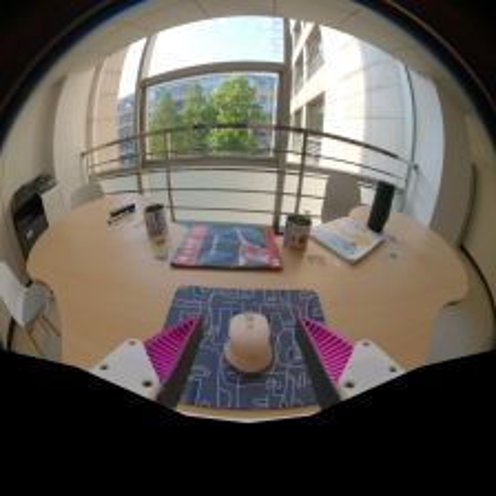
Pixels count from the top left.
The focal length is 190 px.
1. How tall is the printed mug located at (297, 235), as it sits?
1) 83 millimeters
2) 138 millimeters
1)
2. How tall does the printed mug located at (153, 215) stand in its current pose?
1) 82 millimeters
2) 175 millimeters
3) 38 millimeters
1)
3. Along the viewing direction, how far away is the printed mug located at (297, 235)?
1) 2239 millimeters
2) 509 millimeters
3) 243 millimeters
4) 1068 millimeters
2)
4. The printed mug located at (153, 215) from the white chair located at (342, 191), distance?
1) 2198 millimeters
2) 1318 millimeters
2)
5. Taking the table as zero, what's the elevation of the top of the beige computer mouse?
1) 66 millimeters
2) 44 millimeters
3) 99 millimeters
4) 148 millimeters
2)
